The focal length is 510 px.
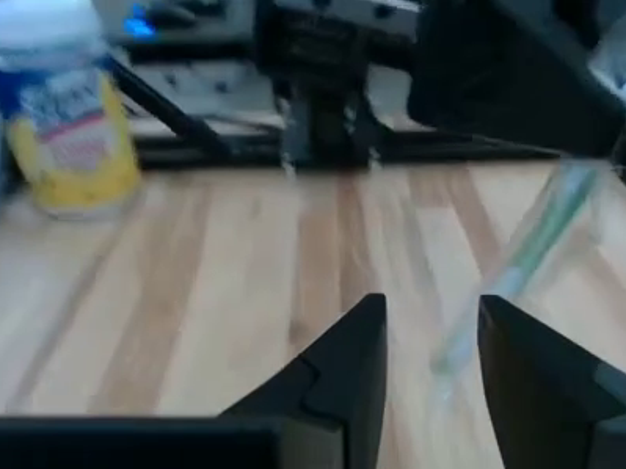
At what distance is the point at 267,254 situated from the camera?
51.0 cm

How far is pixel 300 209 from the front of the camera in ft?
1.887

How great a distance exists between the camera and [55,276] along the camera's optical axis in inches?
19.75

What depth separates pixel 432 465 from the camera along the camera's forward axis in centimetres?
31.7

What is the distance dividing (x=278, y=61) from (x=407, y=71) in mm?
45

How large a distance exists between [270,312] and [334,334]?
364 millimetres

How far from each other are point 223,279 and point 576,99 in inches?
16.02

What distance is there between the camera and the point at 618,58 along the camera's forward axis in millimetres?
100

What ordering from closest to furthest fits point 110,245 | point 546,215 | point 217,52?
1. point 546,215
2. point 110,245
3. point 217,52

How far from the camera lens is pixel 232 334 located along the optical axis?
1.394 ft

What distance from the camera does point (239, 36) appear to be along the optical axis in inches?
37.60

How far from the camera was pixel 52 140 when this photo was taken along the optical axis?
52.6cm

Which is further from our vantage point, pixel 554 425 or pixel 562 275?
pixel 562 275

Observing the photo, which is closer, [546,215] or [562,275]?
[546,215]

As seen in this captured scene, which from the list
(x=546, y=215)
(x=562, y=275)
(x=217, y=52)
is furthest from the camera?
(x=217, y=52)

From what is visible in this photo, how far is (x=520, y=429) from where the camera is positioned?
0.077 metres

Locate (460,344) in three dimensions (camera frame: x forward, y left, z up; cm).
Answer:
(39.7, -11.8, -8.8)

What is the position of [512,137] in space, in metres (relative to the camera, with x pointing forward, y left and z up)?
(0.130, -0.053, 0.026)

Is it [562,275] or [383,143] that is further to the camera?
[383,143]

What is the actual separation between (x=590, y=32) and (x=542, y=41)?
0.120 ft

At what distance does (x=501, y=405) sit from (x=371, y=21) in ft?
0.411

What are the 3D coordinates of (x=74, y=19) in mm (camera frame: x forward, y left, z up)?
(495, 216, 197)

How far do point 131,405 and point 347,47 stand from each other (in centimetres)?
30.4
